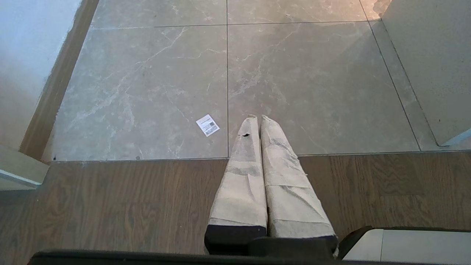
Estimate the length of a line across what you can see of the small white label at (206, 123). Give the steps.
True span ≈ 6.8 cm
Endpoints: (202, 117), (213, 133)
Span in the image = √((213 − 202)² + (133 − 117)²) = 19 px
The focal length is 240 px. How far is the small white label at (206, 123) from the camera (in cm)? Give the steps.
Distance = focal length × true span ÷ span in the image = 240 × 6.8 ÷ 19 = 85.9 cm
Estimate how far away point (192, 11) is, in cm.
106.7
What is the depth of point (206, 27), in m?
1.021
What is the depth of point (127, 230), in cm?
65.5
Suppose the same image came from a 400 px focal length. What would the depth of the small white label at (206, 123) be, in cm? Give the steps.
Distance = focal length × true span ÷ span in the image = 400 × 6.8 ÷ 19 = 143.2 cm
